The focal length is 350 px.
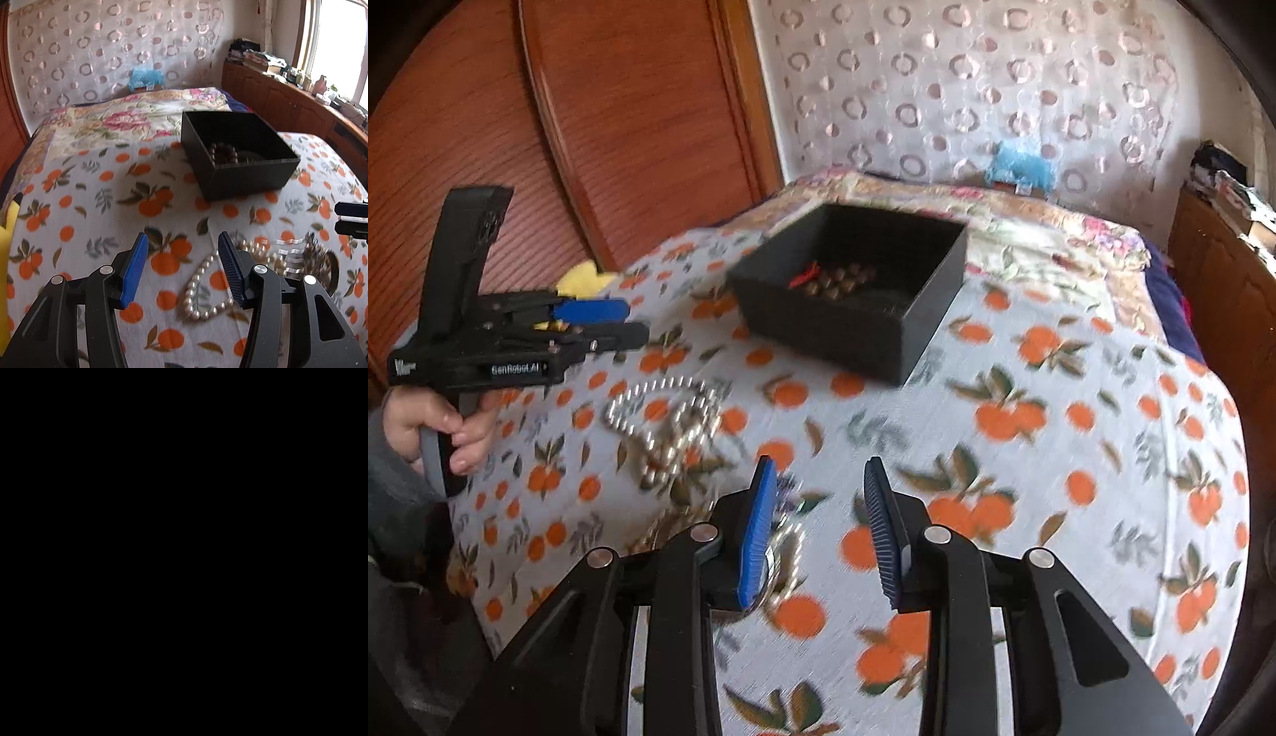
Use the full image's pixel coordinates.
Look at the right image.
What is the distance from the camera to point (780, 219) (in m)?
1.014

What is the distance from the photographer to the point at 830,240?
0.292m

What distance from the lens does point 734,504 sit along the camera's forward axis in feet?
0.286

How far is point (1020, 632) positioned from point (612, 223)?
1077 millimetres

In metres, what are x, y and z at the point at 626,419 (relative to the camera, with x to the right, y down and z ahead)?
(-0.140, 0.027, 0.225)

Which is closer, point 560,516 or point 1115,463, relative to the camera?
point 1115,463

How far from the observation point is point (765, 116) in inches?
68.85

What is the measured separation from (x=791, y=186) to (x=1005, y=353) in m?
1.343

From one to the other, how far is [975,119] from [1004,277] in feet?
4.460

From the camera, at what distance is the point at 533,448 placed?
8.73 inches

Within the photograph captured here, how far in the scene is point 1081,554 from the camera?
0.120 m

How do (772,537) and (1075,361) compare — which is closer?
(772,537)

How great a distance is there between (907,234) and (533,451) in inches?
14.21

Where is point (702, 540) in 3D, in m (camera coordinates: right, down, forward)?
(-0.026, 0.036, 0.070)

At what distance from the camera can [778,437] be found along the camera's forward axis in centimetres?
19.8

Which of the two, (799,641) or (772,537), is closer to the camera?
(799,641)

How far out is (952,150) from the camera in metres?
1.530
